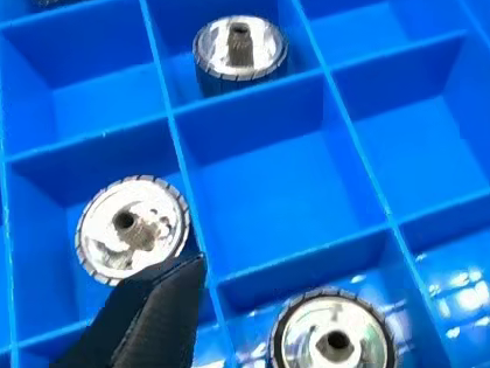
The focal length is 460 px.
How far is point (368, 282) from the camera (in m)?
0.17
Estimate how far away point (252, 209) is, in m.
0.19
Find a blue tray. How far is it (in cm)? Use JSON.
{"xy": [418, 139], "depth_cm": 20.0}
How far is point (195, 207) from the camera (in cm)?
15.9
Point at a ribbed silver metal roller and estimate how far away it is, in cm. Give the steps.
Position in the image: (135, 224)
Edges: (77, 252), (184, 200)
Apparent size = √((184 − 77)² + (252 − 200)²) = 119 px
Actual size ≈ 4.0 cm
Depth = focal length × actual size / apparent size = 460 × 4.0 / 119 = 15.5 cm
